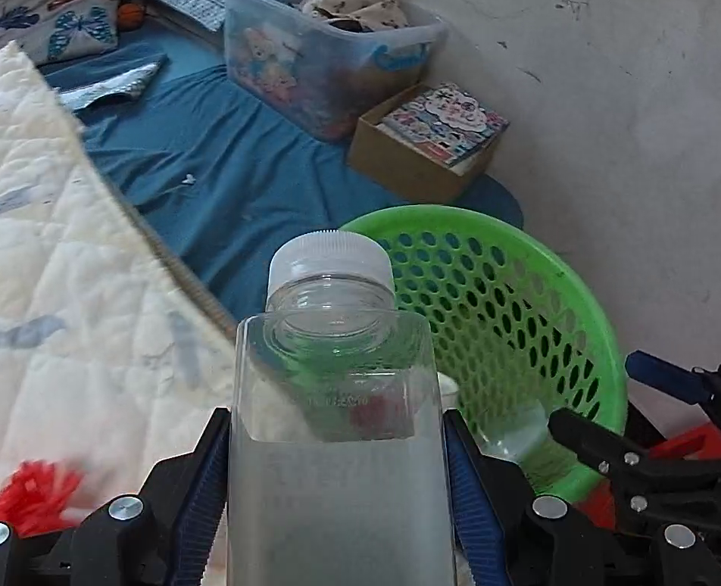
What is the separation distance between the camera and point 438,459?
0.101 meters

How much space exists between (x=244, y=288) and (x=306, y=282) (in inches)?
21.31

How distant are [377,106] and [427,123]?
106 millimetres

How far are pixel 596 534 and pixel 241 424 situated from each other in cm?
8.0

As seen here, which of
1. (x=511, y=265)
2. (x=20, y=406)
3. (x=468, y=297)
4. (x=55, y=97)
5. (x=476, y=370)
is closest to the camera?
(x=20, y=406)

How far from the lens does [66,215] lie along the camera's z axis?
10.27 inches

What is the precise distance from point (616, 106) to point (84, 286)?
85.6cm

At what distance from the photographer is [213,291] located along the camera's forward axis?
0.632 m

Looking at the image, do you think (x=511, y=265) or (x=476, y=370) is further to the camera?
(x=476, y=370)

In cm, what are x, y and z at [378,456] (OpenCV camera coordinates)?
(0.4, 3.6, 9.8)

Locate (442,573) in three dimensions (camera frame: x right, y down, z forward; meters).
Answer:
(0.019, 0.062, 0.089)

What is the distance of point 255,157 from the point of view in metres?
0.808

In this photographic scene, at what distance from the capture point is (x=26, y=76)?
31.7cm

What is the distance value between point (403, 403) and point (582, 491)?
235 millimetres

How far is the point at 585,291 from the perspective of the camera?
38.2 cm

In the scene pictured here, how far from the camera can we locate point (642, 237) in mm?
792

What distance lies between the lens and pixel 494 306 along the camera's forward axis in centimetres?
45.3

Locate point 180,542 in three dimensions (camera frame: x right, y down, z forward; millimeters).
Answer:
(-31, 44, 69)

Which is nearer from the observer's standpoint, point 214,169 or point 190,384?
point 190,384

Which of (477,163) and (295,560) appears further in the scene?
(477,163)

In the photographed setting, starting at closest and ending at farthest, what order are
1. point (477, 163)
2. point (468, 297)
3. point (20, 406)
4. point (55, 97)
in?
1. point (20, 406)
2. point (55, 97)
3. point (468, 297)
4. point (477, 163)

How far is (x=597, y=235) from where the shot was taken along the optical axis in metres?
0.863

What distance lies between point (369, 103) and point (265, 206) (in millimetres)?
300
